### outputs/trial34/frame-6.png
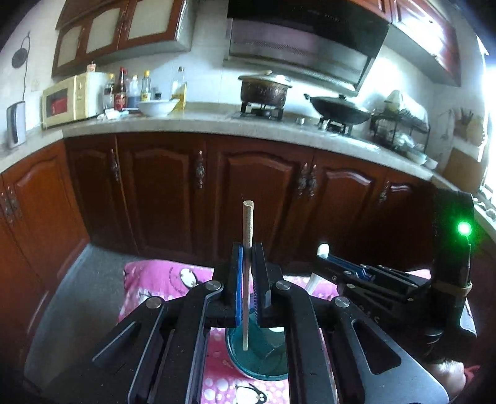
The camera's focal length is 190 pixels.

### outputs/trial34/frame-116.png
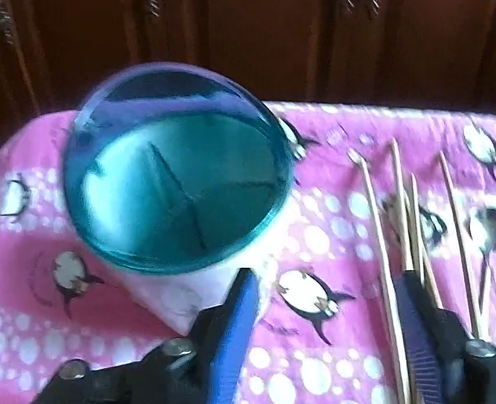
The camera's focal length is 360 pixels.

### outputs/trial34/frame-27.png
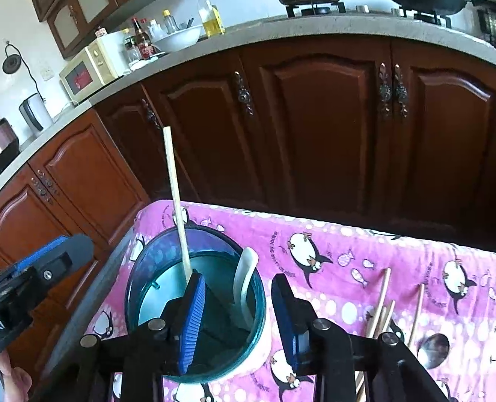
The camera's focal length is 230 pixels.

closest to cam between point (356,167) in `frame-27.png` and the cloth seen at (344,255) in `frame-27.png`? cloth seen at (344,255) in `frame-27.png`
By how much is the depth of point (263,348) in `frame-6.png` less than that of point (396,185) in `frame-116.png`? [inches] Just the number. 3.2
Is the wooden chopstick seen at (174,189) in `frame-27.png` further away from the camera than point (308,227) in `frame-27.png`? no
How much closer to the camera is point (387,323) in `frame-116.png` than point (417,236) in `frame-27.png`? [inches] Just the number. 19.6
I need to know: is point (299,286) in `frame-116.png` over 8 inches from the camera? yes
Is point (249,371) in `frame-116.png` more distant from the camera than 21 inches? no
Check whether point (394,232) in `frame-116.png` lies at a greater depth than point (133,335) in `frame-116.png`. yes
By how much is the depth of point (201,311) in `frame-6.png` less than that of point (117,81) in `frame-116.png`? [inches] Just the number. 5.1
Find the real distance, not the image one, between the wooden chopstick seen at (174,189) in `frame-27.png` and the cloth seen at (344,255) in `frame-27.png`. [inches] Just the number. 7.5
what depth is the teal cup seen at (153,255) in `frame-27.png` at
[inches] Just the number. 7.5
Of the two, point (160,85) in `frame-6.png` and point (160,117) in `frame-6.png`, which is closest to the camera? point (160,117) in `frame-6.png`
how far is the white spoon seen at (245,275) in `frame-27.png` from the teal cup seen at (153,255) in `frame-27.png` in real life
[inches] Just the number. 3.4
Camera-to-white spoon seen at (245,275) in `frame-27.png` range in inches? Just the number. 6.2
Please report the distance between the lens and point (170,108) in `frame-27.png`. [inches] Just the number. 30.4
